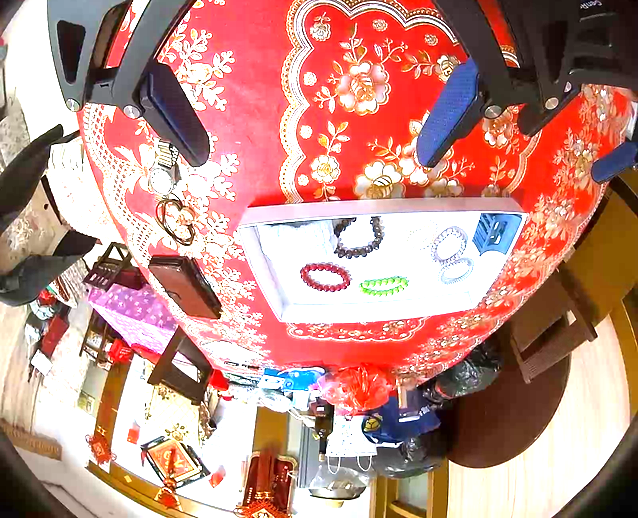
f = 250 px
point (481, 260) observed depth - 31.6 cm.
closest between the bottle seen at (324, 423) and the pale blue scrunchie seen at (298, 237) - The pale blue scrunchie.
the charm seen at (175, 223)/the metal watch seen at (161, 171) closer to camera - The metal watch.
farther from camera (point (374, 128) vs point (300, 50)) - Point (374, 128).
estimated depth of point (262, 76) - 17.6 cm.
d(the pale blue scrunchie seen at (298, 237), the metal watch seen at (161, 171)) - 17.0 cm.
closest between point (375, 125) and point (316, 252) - Point (375, 125).
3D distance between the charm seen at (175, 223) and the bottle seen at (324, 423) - 91.1 cm.
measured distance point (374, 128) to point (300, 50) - 9.6 cm.
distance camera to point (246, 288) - 38.5 cm.
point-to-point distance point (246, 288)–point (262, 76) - 31.4 cm.
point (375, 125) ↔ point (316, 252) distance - 13.7 cm.
